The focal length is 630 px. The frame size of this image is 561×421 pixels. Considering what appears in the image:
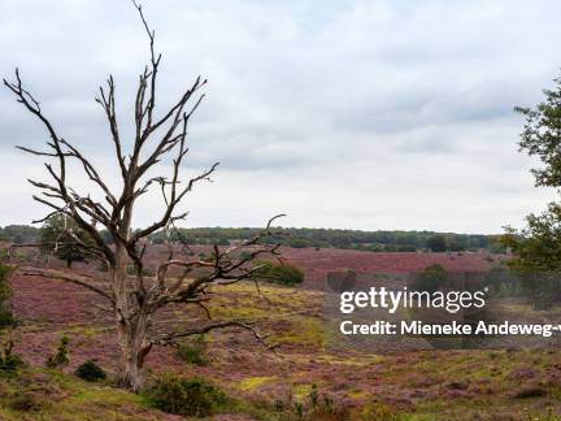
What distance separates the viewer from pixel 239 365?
47291mm

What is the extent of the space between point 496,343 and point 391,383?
36.5ft

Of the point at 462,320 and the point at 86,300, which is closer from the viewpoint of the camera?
the point at 462,320

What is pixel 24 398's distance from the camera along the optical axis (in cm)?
2056

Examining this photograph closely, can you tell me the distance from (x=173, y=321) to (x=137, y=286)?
117 feet

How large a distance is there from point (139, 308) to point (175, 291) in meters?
1.84

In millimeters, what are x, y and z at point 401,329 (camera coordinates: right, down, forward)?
(10555, 10369, 55110)

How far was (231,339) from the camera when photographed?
59321 mm

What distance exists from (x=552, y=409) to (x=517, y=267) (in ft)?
23.0

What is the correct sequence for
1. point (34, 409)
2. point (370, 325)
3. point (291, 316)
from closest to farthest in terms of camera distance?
point (34, 409)
point (370, 325)
point (291, 316)

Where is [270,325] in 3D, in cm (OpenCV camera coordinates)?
(-102, 1188, 6474)

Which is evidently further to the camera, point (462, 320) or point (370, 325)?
point (370, 325)

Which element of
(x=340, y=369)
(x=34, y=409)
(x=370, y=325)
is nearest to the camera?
(x=34, y=409)

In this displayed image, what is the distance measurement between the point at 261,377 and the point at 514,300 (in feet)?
55.3

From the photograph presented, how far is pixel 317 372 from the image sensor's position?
143 feet

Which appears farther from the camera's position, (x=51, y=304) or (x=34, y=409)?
(x=51, y=304)

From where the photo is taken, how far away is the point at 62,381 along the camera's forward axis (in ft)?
83.3

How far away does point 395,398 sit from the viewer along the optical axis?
95.1 feet

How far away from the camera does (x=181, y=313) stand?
2695 inches

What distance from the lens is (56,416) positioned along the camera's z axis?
19.9m

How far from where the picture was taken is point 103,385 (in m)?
26.6

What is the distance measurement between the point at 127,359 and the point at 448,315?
31.3 m

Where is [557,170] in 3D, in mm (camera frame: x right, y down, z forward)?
(10820, -1539, 25108)
